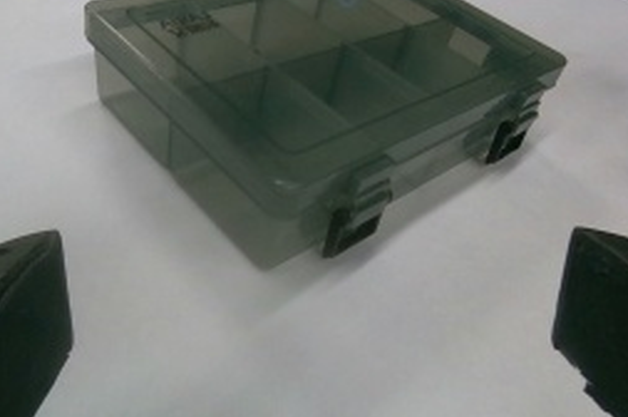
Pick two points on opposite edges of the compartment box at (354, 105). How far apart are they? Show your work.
Actual span ~ 20.0 cm
Edges: (138, 138), (556, 75)
Span in the image = sqrt((556 - 138)**2 + (138 - 75)**2) = 423 px
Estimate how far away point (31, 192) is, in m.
0.208
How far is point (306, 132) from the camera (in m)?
0.188
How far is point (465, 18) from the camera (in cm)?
28.5
